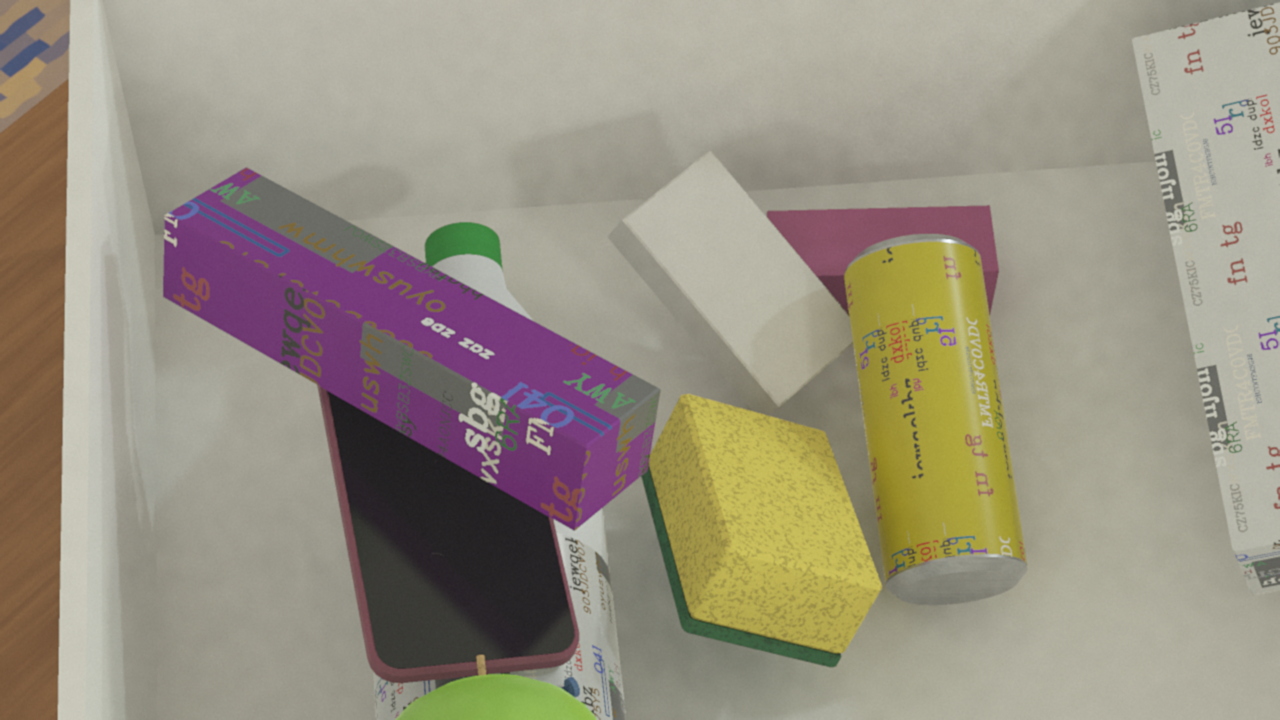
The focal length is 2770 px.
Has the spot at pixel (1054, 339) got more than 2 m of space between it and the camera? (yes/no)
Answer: no
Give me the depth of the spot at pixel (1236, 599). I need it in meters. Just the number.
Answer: 1.061
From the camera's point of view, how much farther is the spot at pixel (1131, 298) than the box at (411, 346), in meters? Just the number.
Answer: 0.211
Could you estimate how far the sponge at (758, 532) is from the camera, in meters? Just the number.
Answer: 0.979
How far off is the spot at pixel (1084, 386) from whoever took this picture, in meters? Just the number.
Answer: 1.115
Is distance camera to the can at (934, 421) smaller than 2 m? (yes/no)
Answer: yes
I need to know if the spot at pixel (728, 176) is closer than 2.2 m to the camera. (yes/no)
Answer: yes
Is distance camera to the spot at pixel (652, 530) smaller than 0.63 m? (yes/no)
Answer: no
